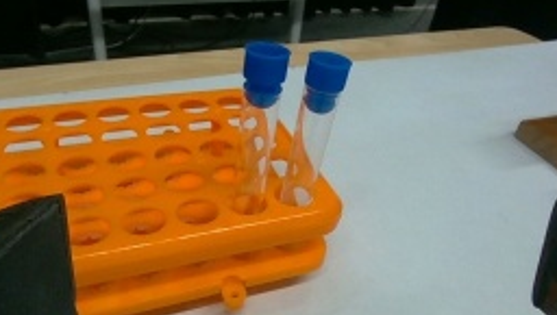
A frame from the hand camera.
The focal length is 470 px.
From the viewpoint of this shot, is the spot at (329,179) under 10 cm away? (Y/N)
N.
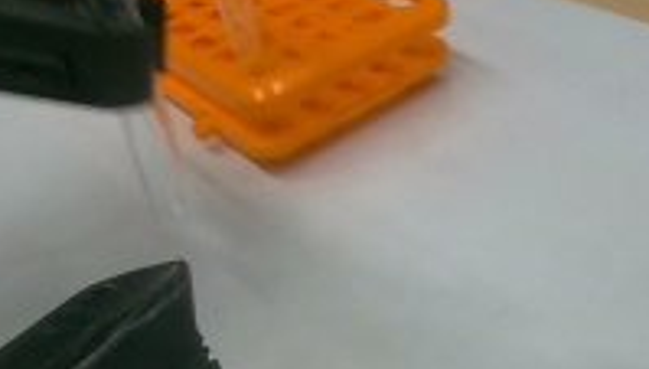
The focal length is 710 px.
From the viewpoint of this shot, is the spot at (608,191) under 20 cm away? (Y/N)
N.
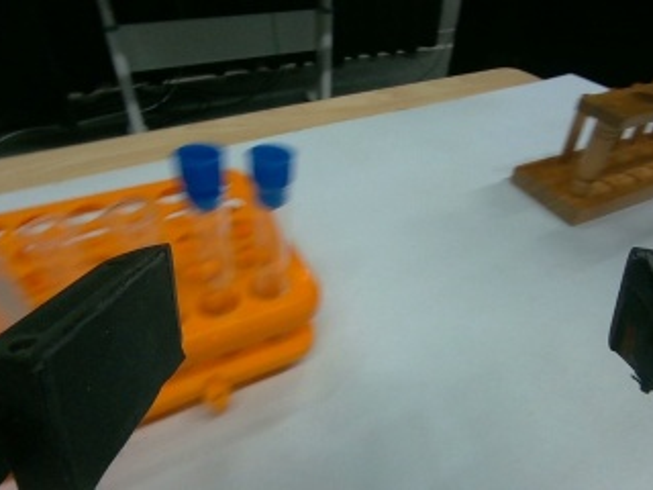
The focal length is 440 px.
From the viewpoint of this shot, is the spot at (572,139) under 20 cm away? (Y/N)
N.
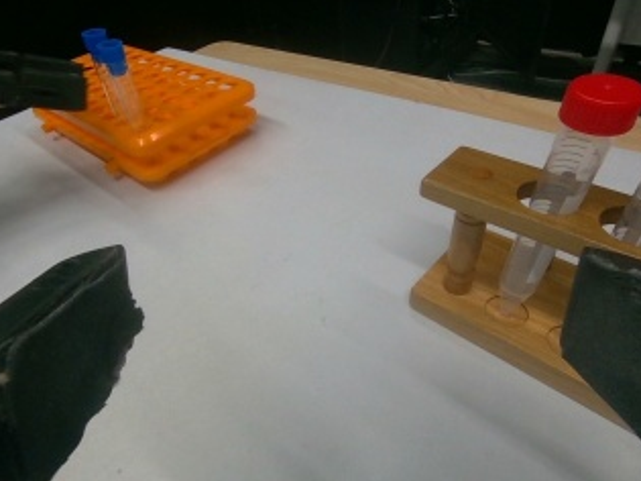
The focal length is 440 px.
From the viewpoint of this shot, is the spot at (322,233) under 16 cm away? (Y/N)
N.
